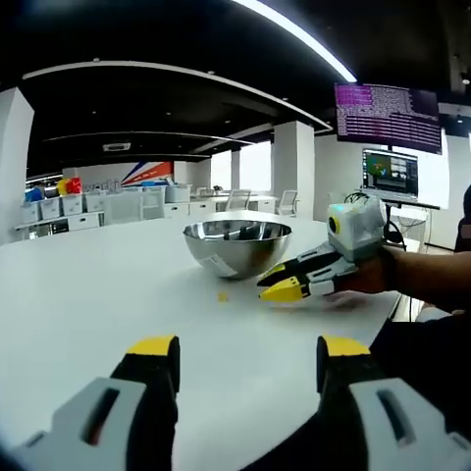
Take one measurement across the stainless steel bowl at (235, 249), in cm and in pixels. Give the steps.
True span: about 15.6 cm
Edge pixels: (189, 249), (285, 249)
Apparent span = 285 - 189 = 96 px
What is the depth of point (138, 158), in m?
6.21
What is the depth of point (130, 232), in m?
0.80
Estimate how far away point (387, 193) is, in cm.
87.0
